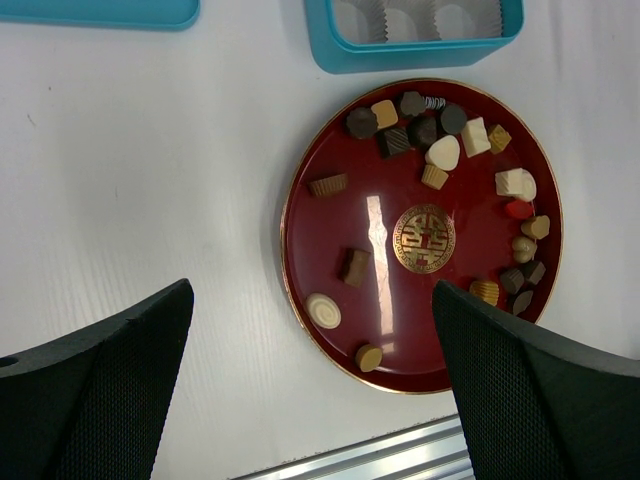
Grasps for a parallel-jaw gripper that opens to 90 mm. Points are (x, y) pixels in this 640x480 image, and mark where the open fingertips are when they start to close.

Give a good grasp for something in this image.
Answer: [[332, 259], [369, 271]]

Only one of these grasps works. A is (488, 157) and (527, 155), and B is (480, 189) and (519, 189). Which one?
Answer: B

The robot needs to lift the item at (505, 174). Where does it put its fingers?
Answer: [[500, 207], [502, 159]]

